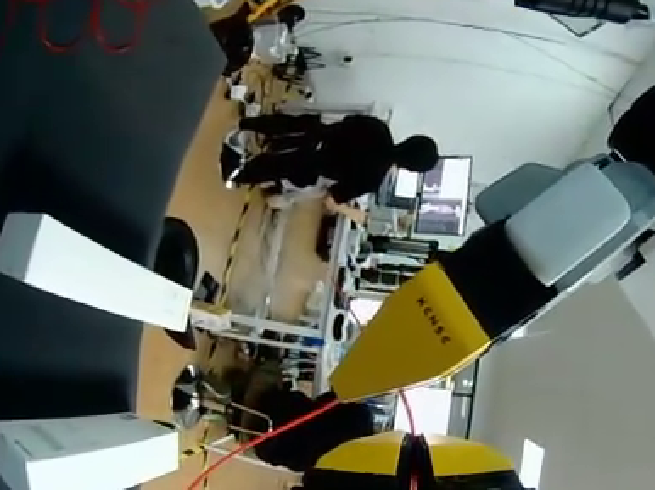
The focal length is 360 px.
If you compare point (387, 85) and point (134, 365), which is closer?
point (134, 365)

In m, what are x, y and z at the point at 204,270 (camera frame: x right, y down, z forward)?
(-0.718, 0.131, 1.984)

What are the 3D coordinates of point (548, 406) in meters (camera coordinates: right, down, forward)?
(2.074, 1.561, 2.703)

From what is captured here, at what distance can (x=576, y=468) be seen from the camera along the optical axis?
1.856 meters

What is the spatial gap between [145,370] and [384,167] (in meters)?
1.568

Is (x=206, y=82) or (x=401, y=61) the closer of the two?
(x=206, y=82)

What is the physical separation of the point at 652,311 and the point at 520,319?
92 mm

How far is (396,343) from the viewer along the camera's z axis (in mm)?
94

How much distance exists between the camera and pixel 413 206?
8.137 feet

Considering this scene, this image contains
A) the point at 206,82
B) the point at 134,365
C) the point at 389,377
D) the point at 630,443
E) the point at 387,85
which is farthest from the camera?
the point at 387,85

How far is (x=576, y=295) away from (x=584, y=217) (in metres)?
3.372

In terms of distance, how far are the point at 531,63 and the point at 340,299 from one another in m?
2.186

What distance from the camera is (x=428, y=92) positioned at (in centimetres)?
281.7

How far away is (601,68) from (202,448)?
3.807 metres

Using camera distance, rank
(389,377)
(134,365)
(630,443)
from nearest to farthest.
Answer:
(389,377)
(134,365)
(630,443)

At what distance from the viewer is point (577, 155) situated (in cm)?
286.9

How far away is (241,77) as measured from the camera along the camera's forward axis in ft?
6.471

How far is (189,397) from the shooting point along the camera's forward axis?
1793mm

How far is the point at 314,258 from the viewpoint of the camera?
4.072 meters

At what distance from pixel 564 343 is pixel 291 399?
8.575 ft

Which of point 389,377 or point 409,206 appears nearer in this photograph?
point 389,377

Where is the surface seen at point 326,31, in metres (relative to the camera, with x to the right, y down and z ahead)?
(-0.099, -1.606, 2.368)

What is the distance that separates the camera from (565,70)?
6.647 feet
